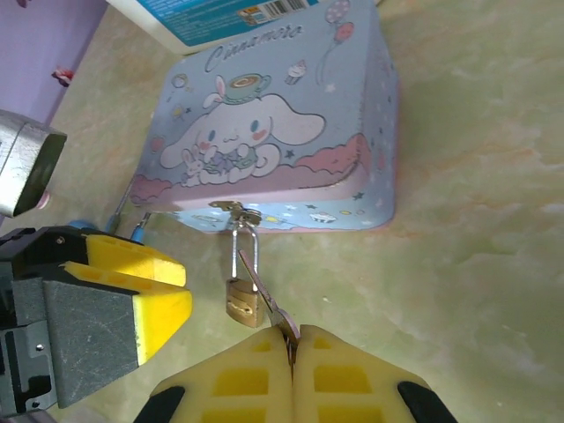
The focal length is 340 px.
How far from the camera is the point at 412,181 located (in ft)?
0.724

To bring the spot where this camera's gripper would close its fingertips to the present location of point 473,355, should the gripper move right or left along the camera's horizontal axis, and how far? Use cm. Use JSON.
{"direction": "right", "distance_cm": 9.4}

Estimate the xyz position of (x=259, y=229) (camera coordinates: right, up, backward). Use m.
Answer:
(-0.019, -0.014, -0.268)

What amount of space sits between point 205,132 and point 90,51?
1.831ft

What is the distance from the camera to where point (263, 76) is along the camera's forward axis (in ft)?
0.710

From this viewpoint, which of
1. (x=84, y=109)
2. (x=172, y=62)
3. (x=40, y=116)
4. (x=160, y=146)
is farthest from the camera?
(x=40, y=116)

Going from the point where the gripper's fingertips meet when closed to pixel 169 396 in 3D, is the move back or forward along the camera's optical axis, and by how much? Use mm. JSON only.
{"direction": "back", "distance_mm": 32}

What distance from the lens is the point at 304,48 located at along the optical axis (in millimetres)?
205

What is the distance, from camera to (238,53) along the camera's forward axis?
239mm

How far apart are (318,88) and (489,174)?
111 millimetres

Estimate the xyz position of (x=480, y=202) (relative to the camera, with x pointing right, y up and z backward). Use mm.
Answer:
(112, 6, -195)

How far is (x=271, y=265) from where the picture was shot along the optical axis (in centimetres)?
25.4

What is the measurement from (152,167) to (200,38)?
0.681 feet

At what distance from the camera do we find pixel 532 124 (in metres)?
0.195

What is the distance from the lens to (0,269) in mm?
144

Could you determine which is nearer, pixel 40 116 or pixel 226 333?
pixel 226 333

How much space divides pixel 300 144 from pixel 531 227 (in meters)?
0.129

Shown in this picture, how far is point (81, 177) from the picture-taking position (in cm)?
46.4

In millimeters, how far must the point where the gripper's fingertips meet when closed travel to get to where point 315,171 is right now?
96

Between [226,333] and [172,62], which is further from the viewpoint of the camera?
[172,62]

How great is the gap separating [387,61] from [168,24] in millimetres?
268

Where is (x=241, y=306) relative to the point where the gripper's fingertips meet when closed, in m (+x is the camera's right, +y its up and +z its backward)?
(-0.032, -0.028, -0.142)

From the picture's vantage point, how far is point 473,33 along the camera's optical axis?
23.4cm

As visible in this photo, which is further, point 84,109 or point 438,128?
point 84,109

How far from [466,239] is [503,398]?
80 mm

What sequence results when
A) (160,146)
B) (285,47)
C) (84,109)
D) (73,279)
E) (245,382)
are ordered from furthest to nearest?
1. (84,109)
2. (160,146)
3. (285,47)
4. (73,279)
5. (245,382)

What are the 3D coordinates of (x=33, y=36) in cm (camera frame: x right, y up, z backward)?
(-47.1, 32.9, -63.7)
